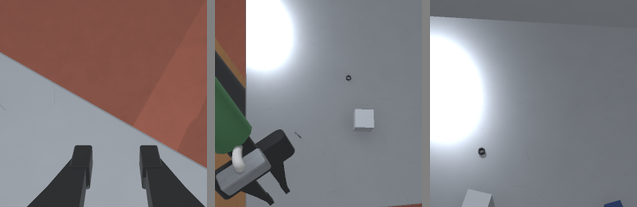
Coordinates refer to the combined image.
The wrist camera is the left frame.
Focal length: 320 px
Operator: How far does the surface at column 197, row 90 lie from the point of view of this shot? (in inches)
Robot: Roughly 50.8 inches from the viewpoint.
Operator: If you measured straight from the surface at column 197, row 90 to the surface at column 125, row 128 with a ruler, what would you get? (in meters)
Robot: They're about 1.077 meters apart.
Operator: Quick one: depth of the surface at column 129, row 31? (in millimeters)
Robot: Depth: 1384 millimeters.
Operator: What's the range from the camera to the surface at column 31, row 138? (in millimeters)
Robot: Its depth is about 278 millimeters.
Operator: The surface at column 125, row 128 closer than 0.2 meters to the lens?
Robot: No.
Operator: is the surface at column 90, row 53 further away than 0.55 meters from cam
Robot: Yes.
